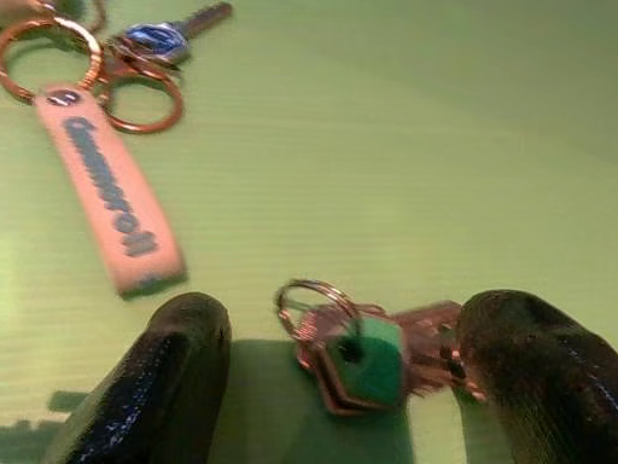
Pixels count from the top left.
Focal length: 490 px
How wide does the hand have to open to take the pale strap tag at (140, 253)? 1.5 centimetres
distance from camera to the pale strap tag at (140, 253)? 10.5 centimetres
